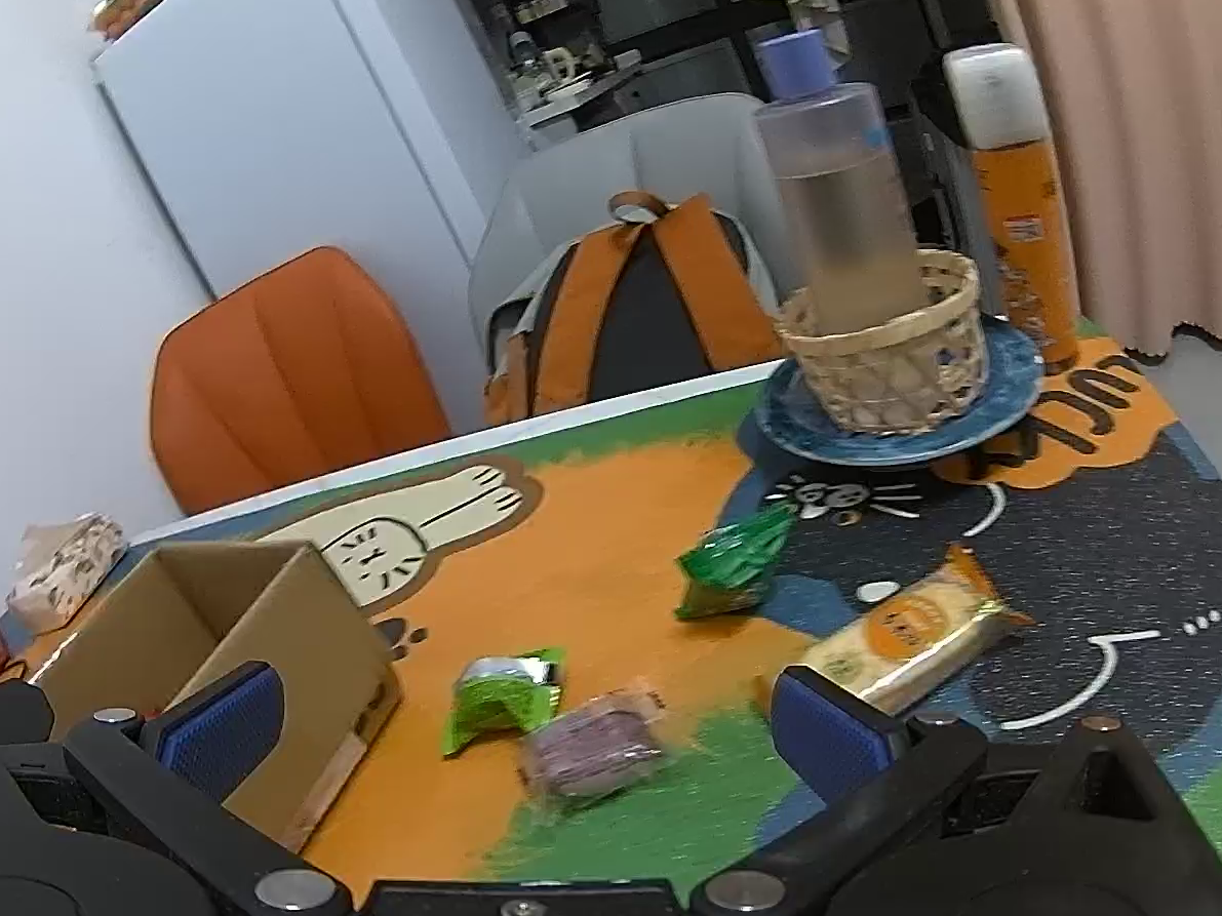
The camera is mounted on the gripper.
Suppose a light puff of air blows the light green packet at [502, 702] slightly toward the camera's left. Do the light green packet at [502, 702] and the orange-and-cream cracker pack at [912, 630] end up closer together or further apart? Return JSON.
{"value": "further apart"}

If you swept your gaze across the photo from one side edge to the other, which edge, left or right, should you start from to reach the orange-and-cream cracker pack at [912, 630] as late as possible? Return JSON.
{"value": "left"}

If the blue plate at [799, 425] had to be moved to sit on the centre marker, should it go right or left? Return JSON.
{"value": "left"}

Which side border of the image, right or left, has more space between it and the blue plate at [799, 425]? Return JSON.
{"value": "left"}

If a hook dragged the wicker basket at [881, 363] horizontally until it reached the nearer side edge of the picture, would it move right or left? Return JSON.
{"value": "right"}

